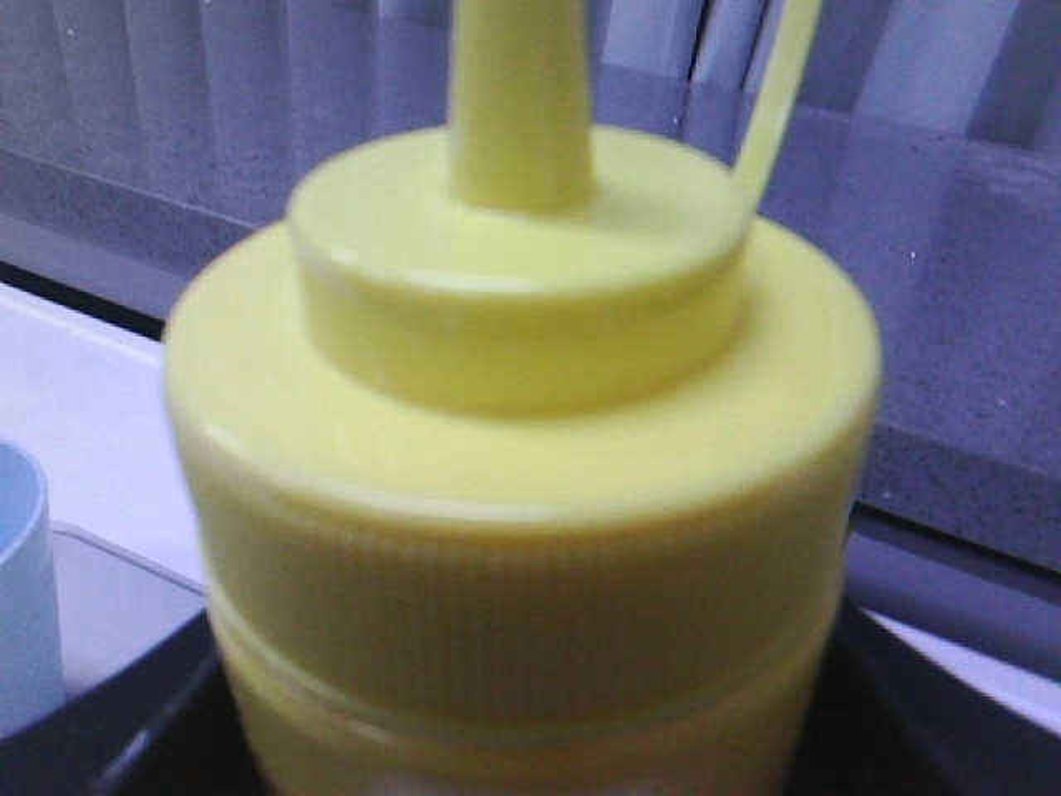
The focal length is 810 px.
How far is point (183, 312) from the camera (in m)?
0.07
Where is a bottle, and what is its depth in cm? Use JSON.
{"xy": [521, 410], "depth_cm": 5.9}
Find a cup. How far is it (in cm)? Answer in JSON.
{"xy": [30, 655], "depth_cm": 20.8}
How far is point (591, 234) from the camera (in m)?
0.06
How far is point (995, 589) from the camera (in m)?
0.35
